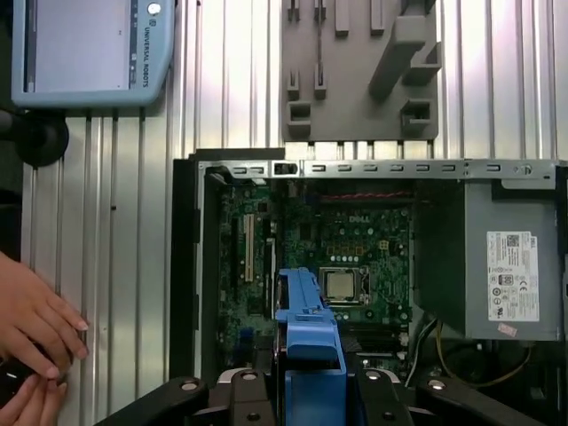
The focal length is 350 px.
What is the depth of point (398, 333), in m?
0.441
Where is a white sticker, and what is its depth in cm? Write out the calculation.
Pixel: (511, 250)
Endpoints: (512, 232), (514, 322)
Size in pixels = √((514 − 512)² + (322 − 232)²) = 90 px
Real size ≈ 7.8 cm
Distance = focal length × real size / size in pixels = 350 × 7.8 / 90 = 30.3 cm
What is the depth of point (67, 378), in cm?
49.1
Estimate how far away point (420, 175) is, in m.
0.299
